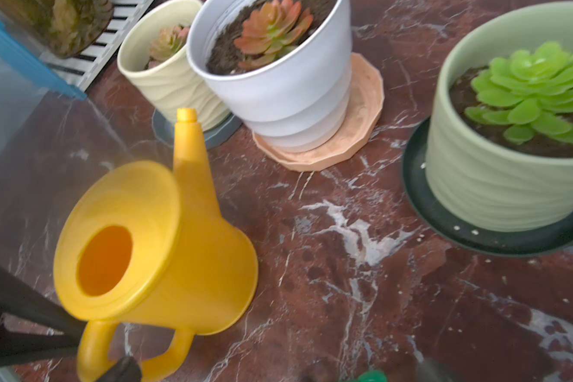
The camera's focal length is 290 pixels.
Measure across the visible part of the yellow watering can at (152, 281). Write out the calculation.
Actual span ≈ 13.6 cm
Edges: (107, 174), (185, 357)
Span in the image = √((185 - 107)² + (357 - 174)²) = 199 px
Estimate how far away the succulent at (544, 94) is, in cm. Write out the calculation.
Actual span ≈ 5.3 cm
Edges: (544, 42), (545, 134)
Span in the image = √((545 - 544)² + (134 - 42)²) = 92 px
Depth = focal length · actual span / span in the image = 290 · 5.3 / 92 = 16.7 cm
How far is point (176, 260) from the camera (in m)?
0.165
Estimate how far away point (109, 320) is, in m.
0.160
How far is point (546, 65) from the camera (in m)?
0.153
